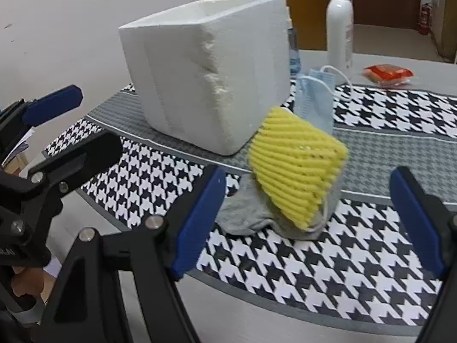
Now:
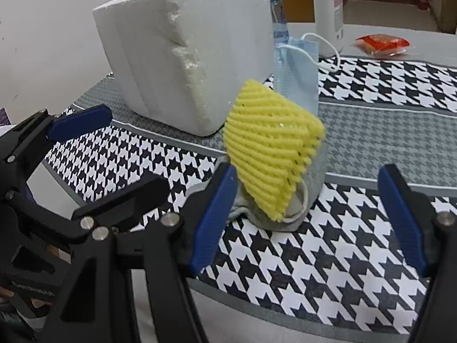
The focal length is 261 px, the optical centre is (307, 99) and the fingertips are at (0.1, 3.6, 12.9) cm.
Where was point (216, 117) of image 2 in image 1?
[239, 138]
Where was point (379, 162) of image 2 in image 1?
[387, 182]
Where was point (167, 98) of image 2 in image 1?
[193, 119]
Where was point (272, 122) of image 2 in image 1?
[300, 145]
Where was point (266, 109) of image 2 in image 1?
[294, 133]
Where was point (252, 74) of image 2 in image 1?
[272, 99]
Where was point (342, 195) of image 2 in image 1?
[355, 209]
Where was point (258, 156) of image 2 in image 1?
[287, 174]
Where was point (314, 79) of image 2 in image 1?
[330, 107]
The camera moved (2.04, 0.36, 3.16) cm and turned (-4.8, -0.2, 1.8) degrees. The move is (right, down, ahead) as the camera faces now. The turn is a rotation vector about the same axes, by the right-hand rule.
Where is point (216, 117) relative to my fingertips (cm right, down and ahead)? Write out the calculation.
In image 1: (239, 138)
Lens distortion: too large to triangulate
Depth by eye: about 27.3 cm
Right of the camera: about -9.9 cm
Down from the camera: about 2.0 cm
From the fingertips = (right, down, depth) - fingertips = (-9.9, 2.0, 27.3) - (0.1, 3.6, 12.9) = (-10.0, -1.6, 14.4) cm
Would closing now pinch that exact spot? no
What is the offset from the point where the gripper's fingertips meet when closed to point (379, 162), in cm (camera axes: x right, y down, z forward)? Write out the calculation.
In image 1: (387, 182)
Lens distortion: small
Corrected for the turn = (387, 182) rotated by (4.8, 0.2, -1.8) degrees = (388, 156)
Shift in x = 388 - 379 = 9 px, too small to triangulate
Depth by eye: about 22.9 cm
Right of the camera: about 6.7 cm
Down from the camera: about 5.9 cm
From the fingertips = (right, down, depth) - fingertips = (6.7, 5.9, 22.9) - (0.1, 3.6, 12.9) = (6.6, 2.3, 10.0) cm
Would closing now pinch that exact spot? no
